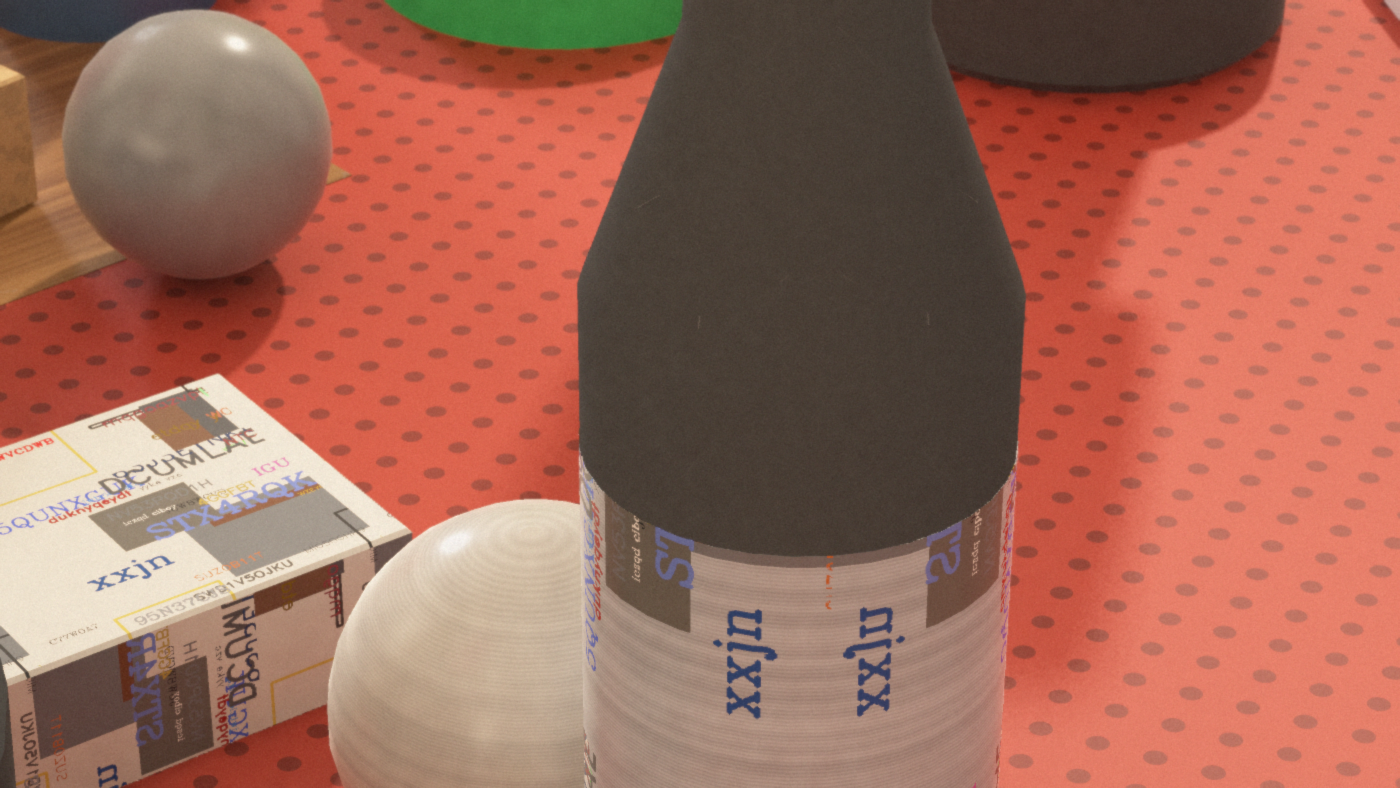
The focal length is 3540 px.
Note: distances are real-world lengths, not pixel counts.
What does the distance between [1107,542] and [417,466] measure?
0.444ft

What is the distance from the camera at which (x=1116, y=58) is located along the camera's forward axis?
2.726 ft

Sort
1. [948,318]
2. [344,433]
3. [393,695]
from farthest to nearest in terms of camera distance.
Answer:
[344,433], [393,695], [948,318]

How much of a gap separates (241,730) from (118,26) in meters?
0.292

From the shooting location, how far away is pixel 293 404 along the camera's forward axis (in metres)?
0.715

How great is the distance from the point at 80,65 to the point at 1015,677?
325mm

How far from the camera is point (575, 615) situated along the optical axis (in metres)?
0.541

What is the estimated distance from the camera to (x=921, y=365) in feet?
1.478

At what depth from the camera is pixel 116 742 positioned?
0.600 metres

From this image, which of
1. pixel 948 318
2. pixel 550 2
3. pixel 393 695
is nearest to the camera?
pixel 948 318

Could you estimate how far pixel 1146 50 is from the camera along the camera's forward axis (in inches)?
32.71

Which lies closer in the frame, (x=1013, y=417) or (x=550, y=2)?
(x=1013, y=417)

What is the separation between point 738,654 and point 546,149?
35.9 cm

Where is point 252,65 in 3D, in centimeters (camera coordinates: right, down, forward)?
(-9.2, -6.8, 73.2)

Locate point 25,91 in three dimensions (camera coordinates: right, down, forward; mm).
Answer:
(-148, -66, 775)

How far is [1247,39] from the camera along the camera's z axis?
0.846 meters

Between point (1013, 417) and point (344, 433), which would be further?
point (344, 433)

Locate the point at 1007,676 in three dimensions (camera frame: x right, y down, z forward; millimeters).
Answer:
(55, 51, 635)

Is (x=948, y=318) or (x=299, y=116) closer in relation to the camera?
(x=948, y=318)

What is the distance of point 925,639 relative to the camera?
1.549 ft

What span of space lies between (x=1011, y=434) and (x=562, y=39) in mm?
403

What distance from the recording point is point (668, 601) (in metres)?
0.470

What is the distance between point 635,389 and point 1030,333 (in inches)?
11.59
